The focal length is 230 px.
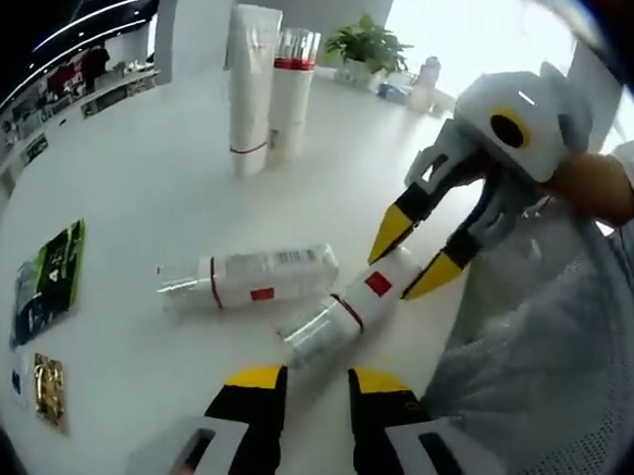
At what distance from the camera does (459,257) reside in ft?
0.448

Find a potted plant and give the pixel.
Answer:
(368, 47)

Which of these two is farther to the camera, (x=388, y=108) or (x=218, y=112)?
(x=388, y=108)

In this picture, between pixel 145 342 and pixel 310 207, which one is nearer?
pixel 145 342

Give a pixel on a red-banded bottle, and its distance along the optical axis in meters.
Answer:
(293, 83), 0.200 meters

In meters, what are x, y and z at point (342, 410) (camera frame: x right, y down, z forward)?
(0.015, 0.106, 0.113)

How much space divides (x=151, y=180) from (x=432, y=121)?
87.5 cm

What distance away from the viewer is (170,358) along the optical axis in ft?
0.368

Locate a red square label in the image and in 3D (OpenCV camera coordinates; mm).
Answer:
(377, 284), at (39, 29, 140)

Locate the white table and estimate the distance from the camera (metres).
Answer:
(147, 175), 0.225 metres

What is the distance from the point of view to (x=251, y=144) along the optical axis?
0.218m

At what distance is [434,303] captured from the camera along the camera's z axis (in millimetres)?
178

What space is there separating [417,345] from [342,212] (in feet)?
0.471

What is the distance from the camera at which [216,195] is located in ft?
0.715

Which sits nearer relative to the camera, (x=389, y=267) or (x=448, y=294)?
(x=389, y=267)

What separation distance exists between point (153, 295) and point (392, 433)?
0.172 meters

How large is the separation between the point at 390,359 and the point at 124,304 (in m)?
0.206

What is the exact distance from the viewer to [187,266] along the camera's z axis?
0.131 meters

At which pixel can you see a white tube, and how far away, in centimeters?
(251, 88), 17.1 centimeters

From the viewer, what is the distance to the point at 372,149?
0.357m

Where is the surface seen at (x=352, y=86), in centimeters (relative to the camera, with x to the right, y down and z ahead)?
(14.5, -64.0, 80.6)

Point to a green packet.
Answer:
(51, 282)

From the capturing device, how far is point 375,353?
0.142m
